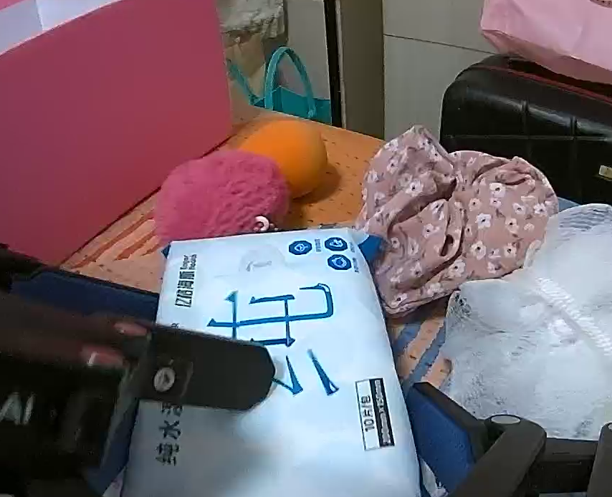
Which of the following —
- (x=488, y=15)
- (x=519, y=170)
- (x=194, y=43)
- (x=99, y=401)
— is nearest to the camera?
(x=99, y=401)

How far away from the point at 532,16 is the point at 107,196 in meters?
0.672

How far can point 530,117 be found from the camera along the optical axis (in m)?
0.689

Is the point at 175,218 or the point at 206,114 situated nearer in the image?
the point at 175,218

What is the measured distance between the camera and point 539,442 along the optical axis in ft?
0.283

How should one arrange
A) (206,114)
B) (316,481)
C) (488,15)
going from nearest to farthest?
1. (316,481)
2. (206,114)
3. (488,15)

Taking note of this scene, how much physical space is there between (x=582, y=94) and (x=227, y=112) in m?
0.592

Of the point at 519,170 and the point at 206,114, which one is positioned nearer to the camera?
the point at 519,170

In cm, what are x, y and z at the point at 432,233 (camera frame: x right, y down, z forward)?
(4.8, -0.6, 19.8)

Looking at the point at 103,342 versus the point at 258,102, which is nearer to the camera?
the point at 103,342

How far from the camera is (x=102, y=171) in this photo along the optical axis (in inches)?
9.96

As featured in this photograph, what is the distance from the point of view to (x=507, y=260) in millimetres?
186

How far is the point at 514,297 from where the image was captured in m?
0.157

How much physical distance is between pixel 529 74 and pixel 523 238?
2.204 ft

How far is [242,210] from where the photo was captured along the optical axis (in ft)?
0.726

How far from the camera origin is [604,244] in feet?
0.512

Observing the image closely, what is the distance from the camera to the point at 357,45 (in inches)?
46.53

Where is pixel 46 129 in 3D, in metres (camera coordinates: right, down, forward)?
(-0.116, -0.055, 0.216)

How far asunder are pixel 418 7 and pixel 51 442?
3.257 ft

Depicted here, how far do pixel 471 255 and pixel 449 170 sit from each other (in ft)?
0.143

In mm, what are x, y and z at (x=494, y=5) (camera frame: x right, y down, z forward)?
(281, -361, 700)

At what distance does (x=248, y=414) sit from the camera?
12.4 cm

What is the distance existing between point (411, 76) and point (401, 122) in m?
0.111
